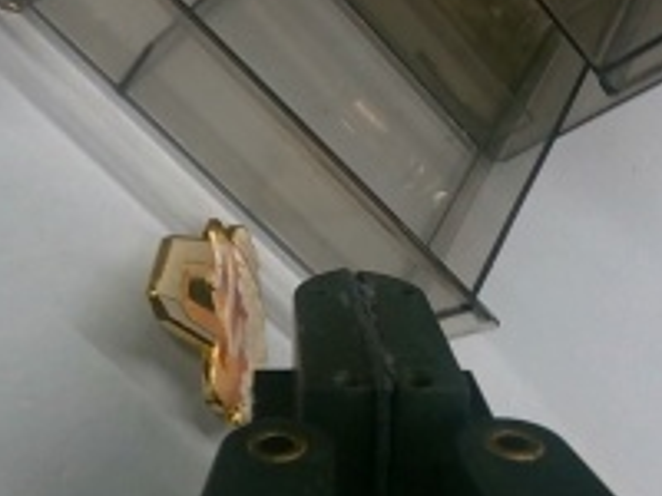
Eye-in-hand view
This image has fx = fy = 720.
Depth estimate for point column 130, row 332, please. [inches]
4.9 inches.
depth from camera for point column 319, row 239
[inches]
5.6 inches.
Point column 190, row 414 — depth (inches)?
5.0 inches.
